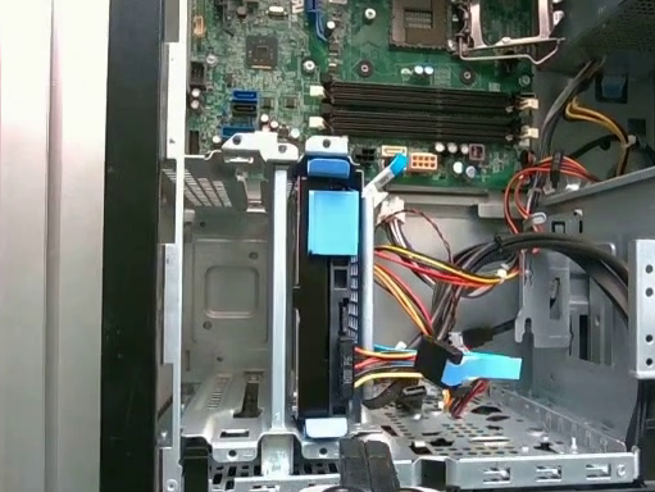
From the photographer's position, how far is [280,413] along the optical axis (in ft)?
0.663

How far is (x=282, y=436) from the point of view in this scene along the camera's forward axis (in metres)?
0.202

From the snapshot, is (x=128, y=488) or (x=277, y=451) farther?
(x=277, y=451)

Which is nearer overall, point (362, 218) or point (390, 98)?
point (362, 218)

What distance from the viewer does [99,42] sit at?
1.175 feet

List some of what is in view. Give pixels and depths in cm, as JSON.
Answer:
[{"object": "motherboard", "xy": [424, 101], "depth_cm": 35.6}, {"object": "drive cage", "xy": [219, 340], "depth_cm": 34.8}]

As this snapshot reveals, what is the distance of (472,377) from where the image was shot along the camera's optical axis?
176 millimetres

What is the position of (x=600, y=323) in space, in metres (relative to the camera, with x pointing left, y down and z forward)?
(-0.196, 0.056, 0.358)

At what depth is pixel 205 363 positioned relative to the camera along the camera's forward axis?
0.345 m

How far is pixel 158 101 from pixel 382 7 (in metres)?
0.235

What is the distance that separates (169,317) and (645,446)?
20.1cm

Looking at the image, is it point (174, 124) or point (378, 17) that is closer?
point (174, 124)

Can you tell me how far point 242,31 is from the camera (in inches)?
13.77

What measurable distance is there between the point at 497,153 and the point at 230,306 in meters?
0.220

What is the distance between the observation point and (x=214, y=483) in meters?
0.189

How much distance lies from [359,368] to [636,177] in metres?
0.175

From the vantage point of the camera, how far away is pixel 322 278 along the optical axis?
0.685ft

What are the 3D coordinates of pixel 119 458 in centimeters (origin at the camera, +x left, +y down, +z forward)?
(7.3, 7.5, 17.5)
